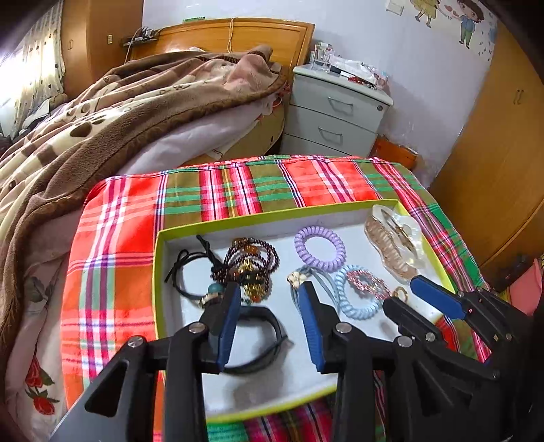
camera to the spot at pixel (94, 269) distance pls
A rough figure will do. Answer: The camera is 0.15 m from the spot at pixel (94, 269).
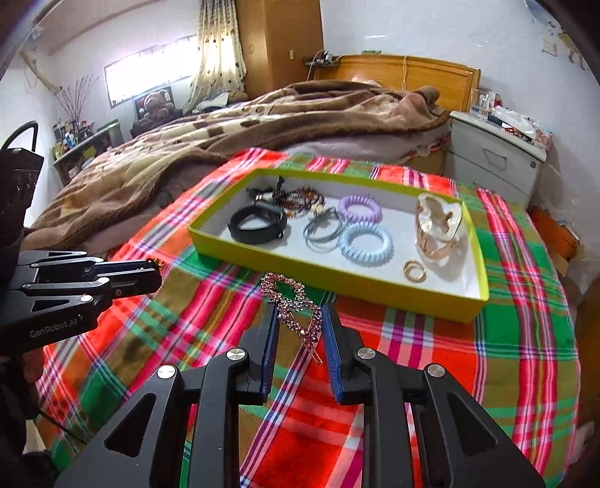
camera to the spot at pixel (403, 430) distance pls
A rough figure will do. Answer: The camera is 0.04 m from the spot at pixel (403, 430).
